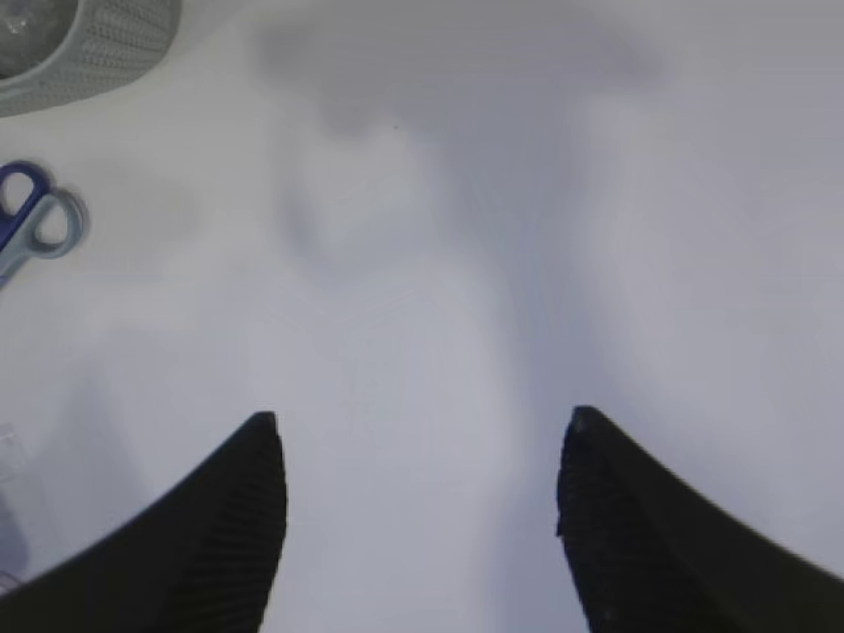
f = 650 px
**Question:** Operator question: is the scissors to the gripper's left in this view? Reply YES or NO.
**Answer:** YES.

**Question:** Along the approach direction, how far must the gripper still advance to reach the scissors?
**Answer:** Approx. 21.5 cm.

